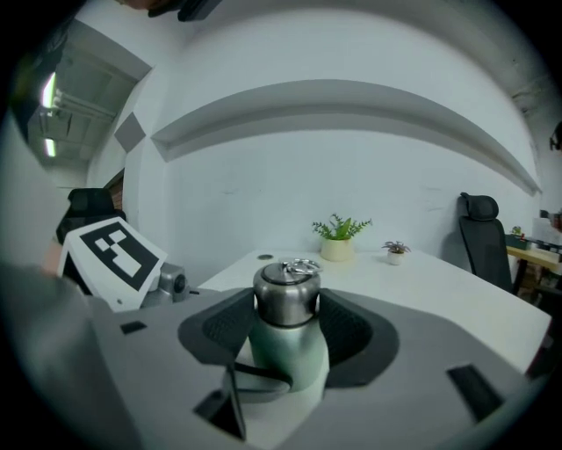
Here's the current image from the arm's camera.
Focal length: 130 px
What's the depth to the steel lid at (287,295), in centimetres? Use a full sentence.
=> From where the picture was taken, the steel lid at (287,295) is about 9.4 cm away.
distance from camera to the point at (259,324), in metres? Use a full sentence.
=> The point at (259,324) appears at a camera distance of 0.101 m.
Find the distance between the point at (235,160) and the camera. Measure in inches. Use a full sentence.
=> From where the picture was taken, the point at (235,160) is about 24.3 in away.
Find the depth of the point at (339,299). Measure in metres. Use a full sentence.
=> Measured from the camera, the point at (339,299) is 0.082 m away.
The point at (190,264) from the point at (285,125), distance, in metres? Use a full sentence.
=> Going straight from the point at (190,264) to the point at (285,125) covers 0.983 m.
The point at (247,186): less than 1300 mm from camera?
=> Yes
